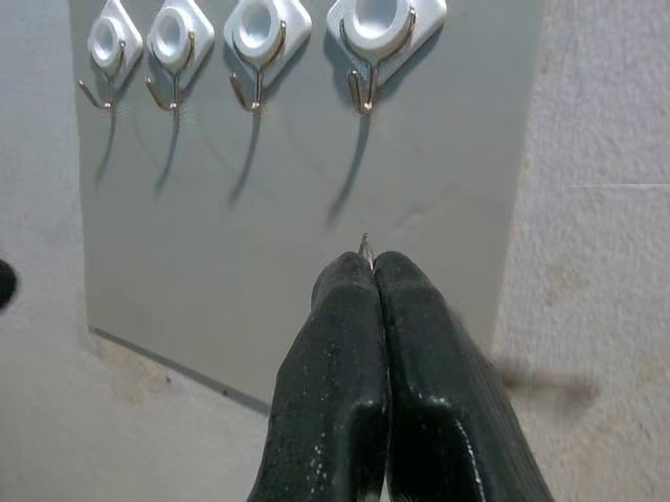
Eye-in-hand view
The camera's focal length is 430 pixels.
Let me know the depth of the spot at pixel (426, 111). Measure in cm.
17.8

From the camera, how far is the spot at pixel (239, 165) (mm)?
234

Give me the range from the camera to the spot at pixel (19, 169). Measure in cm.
36.4

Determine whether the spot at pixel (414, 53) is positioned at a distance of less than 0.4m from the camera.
yes

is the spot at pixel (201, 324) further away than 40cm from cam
no

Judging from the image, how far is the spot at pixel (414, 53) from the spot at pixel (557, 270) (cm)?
10.6

